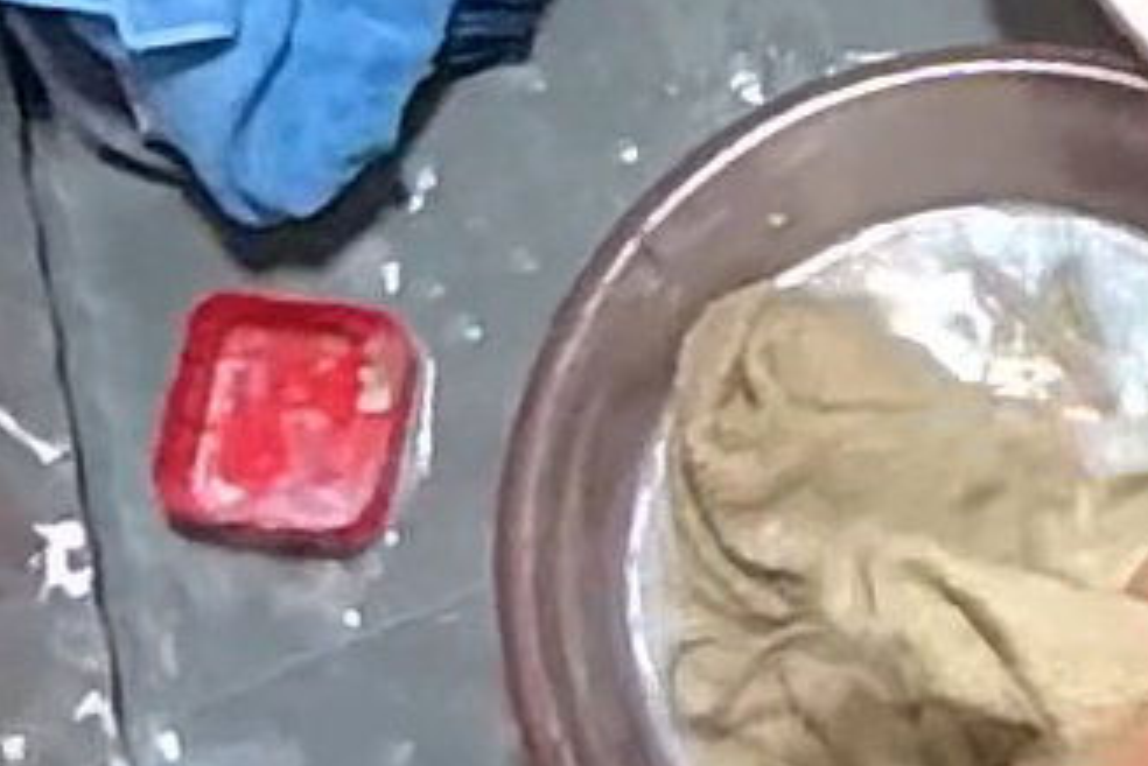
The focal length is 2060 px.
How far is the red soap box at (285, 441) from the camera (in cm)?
82.4
